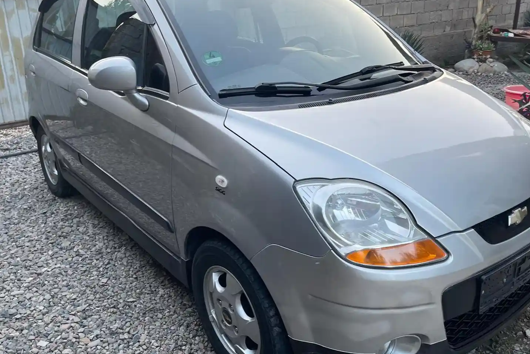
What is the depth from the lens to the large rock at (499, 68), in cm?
1020.3
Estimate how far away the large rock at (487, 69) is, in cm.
1010.9
